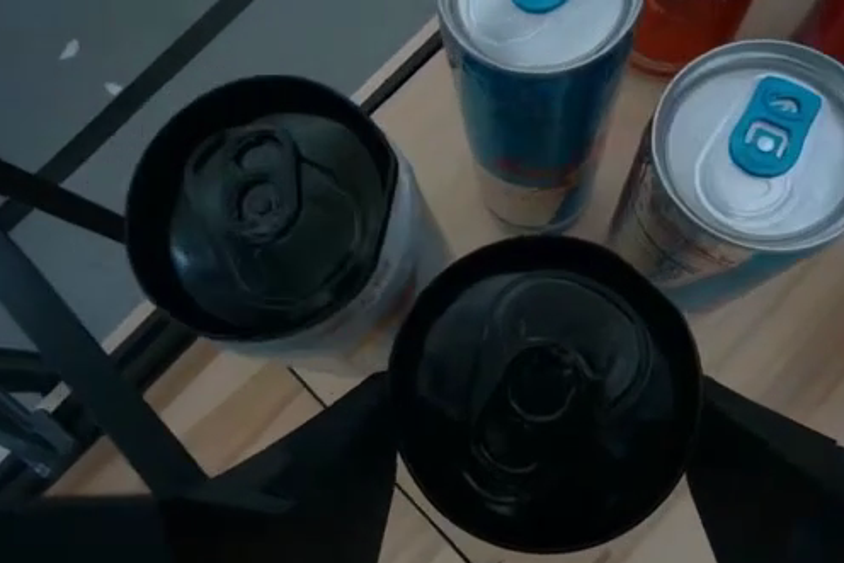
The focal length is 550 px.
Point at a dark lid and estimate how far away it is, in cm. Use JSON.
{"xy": [548, 371], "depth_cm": 8.8}
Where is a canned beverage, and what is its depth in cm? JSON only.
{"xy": [759, 167], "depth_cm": 11.6}
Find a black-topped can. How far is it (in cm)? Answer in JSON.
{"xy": [286, 249], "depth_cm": 10.0}
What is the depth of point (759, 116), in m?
0.118
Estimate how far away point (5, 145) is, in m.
1.248
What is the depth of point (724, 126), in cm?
11.9
